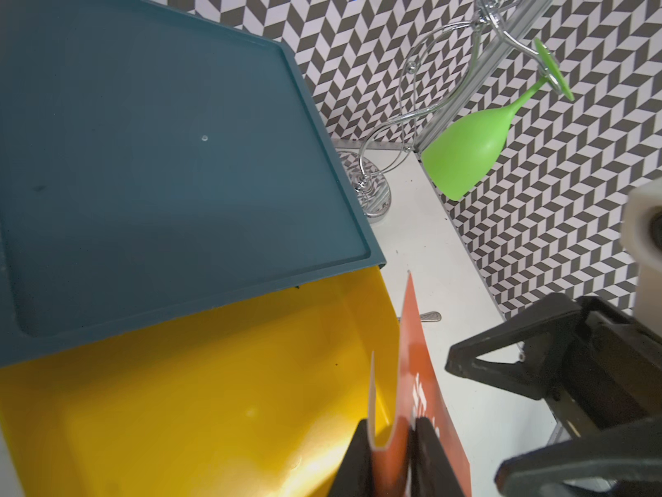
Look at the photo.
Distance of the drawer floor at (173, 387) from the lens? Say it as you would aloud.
nineteen centimetres

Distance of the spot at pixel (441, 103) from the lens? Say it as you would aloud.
forty-six centimetres

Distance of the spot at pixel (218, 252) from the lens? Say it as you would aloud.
seventeen centimetres

